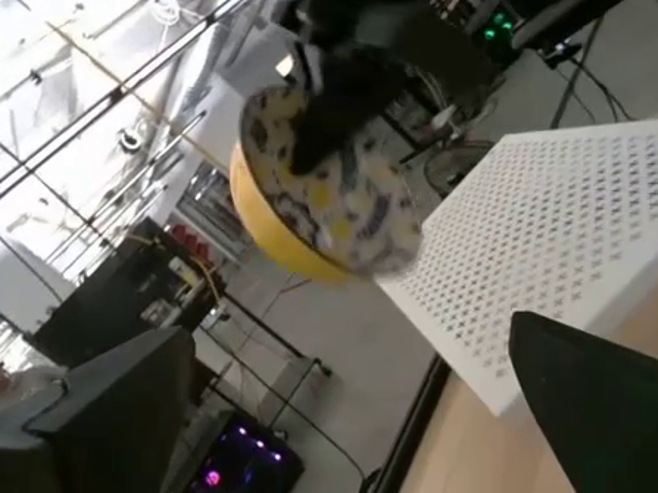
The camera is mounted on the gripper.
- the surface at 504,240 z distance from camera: 0.4 m
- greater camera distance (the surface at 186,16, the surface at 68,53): the surface at 186,16
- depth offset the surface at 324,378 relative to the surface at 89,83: -0.9 m
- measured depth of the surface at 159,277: 2.7 m
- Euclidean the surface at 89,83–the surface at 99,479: 4.6 m
